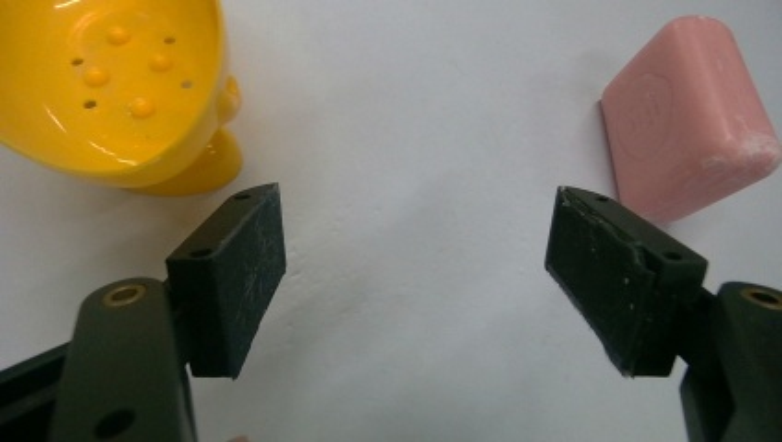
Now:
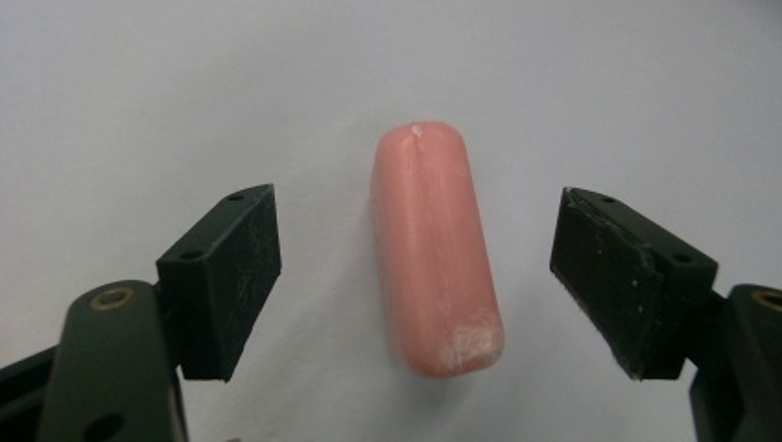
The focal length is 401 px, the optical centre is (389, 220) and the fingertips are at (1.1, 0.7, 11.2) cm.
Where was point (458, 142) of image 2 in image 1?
[728, 33]
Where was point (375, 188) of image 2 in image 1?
[631, 76]
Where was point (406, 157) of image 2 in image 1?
[693, 30]
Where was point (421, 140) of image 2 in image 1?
[704, 23]
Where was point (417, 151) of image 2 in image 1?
[702, 28]
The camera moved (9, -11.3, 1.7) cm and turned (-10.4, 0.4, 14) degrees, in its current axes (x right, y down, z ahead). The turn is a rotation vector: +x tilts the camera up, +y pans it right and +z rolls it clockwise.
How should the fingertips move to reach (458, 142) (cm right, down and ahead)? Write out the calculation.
In image 1: (728, 33)
Lens distortion: small
Without the rotation = (728, 33) rotated by (10.4, -0.4, -14) degrees = (696, -154)
Disparity in y = -154 - 142 = -296 px
Pixels from centre = -154 - 220 = -374 px
Depth = (focal length * move down - pixels from centre * move ahead) / disparity = (401 * (-11.3) - (-374) * 1.7) / (-296) = (-4531.3 - (-635.8)) / (-296) = -3895.5 / (-296) = 13.2 cm
Right of the camera = (x - centre x) * depth / focal length = (458 - 389) * 13.2 / 401 = 2.3 cm
Down from the camera = (y - centre y) * depth / focal length = (142 - 220) * 13.2 / 401 = -2.6 cm
From the fingertips = (right, down, depth) - fingertips = (2.3, -2.6, 13.2) - (1.1, 0.7, 11.2) = (1.2, -3.3, 2.0) cm
Would closing now pinch that exact spot? no
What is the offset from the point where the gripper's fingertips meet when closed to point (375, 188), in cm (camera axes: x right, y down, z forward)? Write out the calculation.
In image 1: (631, 76)
Lens distortion: small
Without the rotation = (631, 76) rotated by (10.4, -0.4, -14) degrees = (596, -73)
Disparity in y = -73 - 188 = -261 px
Pixels from centre = -73 - 220 = -293 px
Depth = (focal length * move down - pixels from centre * move ahead) / disparity = (401 * (-11.3) - (-293) * 1.7) / (-261) = (-4531.3 - (-498.1)) / (-261) = -4033.2 / (-261) = 15.5 cm
Right of the camera = (x - centre x) * depth / focal length = (375 - 389) * 15.5 / 401 = -0.5 cm
Down from the camera = (y - centre y) * depth / focal length = (188 - 220) * 15.5 / 401 = -1.2 cm
From the fingertips = (right, down, depth) - fingertips = (-0.5, -1.2, 15.5) - (1.1, 0.7, 11.2) = (-1.6, -1.9, 4.3) cm
Would closing now pinch that exact spot? no
